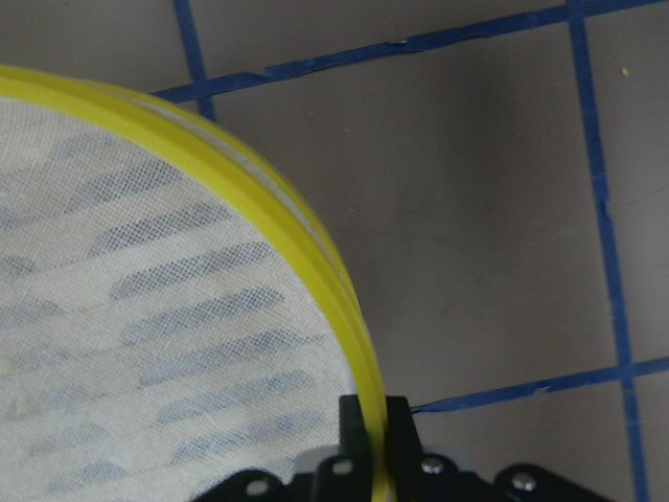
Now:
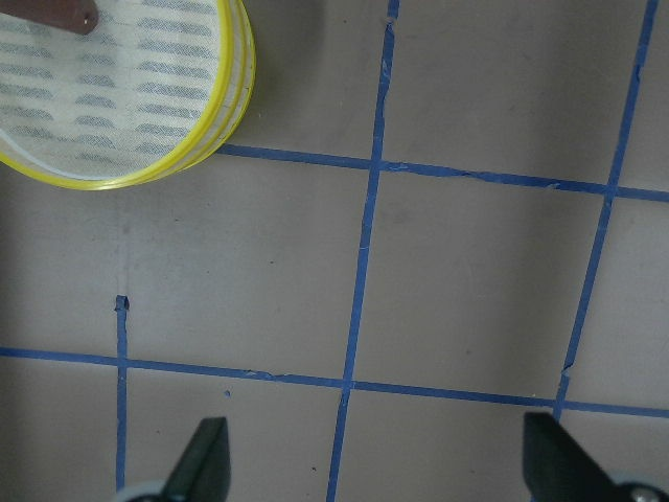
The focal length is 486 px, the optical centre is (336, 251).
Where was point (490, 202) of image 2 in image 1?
[459, 439]
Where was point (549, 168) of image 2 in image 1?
[525, 373]
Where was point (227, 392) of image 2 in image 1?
out of view
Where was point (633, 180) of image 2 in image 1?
[652, 350]
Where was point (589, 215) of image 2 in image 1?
[605, 415]
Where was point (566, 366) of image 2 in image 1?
out of view
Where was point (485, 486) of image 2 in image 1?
out of view
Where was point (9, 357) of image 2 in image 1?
out of view
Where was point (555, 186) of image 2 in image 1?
[543, 393]
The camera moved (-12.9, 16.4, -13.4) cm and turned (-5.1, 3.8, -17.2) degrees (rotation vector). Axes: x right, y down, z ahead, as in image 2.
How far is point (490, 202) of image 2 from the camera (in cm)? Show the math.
In image 1: (459, 439)
Lens distortion: small
With the camera's turn undone = (459, 439) rotated by (5.1, -3.8, 17.2) degrees = (370, 411)
Parallax in y = 411 − 202 = 209 px
Pixels from centre = 411 − 251 = 160 px
Depth = (focal length × move down − pixels from centre × move ahead) ÷ parallax = (486 × 16.4 − 160 × (-13.4)) ÷ 209 = (7970.4 − (-2144)) ÷ 209 = 10114.4 ÷ 209 = 48.4 cm
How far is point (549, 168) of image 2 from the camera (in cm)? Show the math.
In image 1: (525, 373)
Lens distortion: small
With the camera's turn undone = (525, 373) rotated by (5.1, -3.8, 17.2) degrees = (450, 370)
Parallax in y = 370 − 168 = 202 px
Pixels from centre = 370 − 251 = 119 px
Depth = (focal length × move down − pixels from centre × move ahead) ÷ parallax = (486 × 16.4 − 119 × (-13.4)) ÷ 202 = (7970.4 − (-1594.6)) ÷ 202 = 9565 ÷ 202 = 47.4 cm
